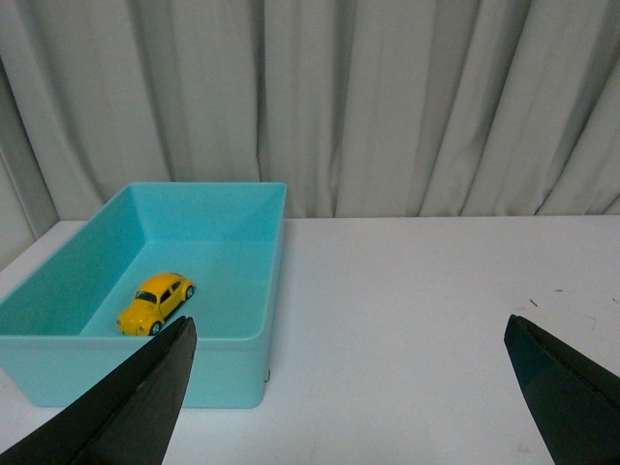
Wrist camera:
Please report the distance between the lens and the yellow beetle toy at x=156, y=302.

about 42.0cm

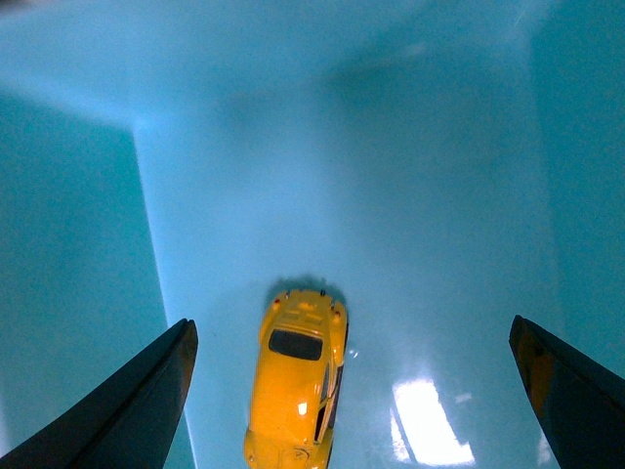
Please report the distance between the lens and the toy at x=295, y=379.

about 18.7cm

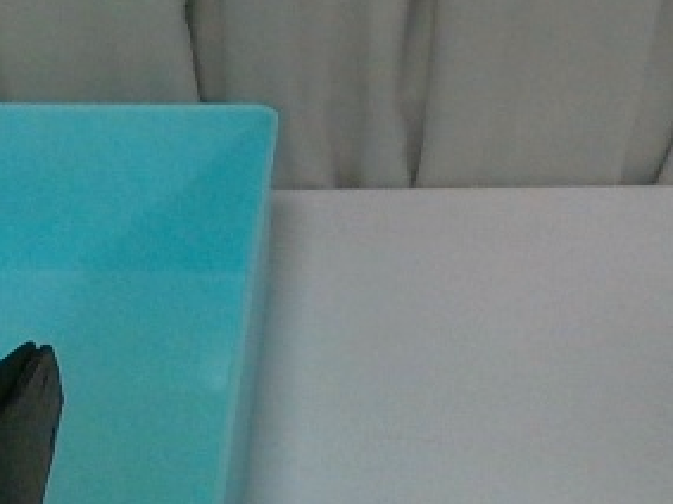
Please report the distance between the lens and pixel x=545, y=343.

about 48.8cm

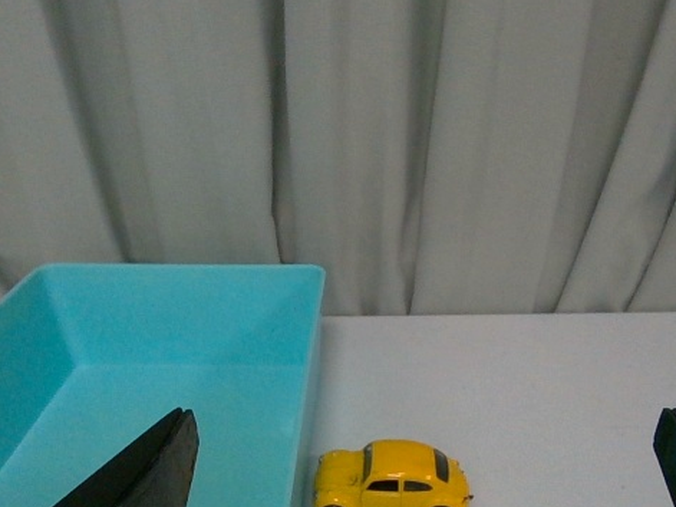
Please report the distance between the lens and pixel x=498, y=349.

about 53.7cm

